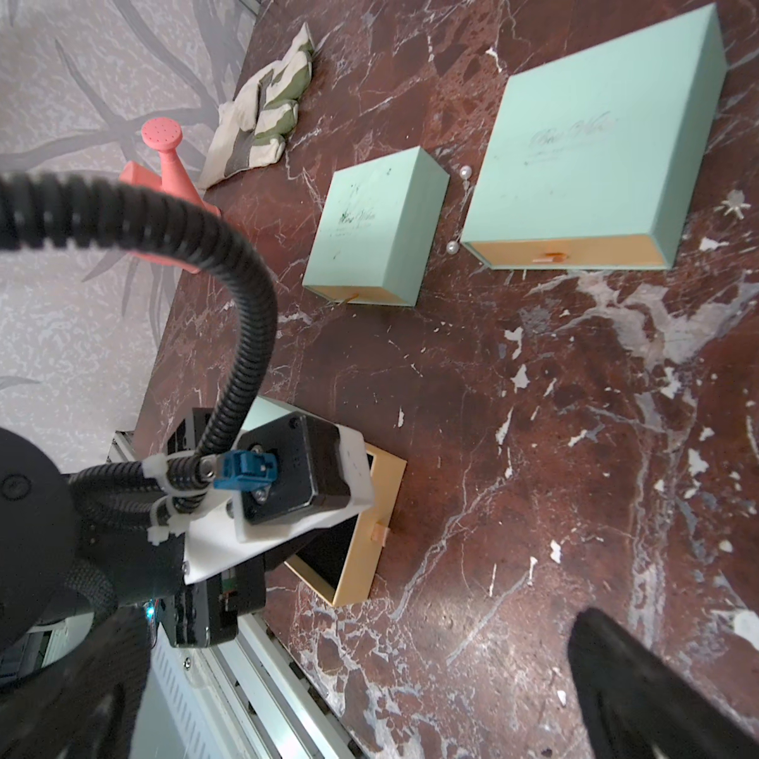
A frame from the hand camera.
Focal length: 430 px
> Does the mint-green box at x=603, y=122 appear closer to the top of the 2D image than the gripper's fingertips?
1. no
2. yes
2
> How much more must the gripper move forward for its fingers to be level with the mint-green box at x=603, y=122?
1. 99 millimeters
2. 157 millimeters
2
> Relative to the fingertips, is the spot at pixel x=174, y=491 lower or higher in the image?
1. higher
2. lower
1
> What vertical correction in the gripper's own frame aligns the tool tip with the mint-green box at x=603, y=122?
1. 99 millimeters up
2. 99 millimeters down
1
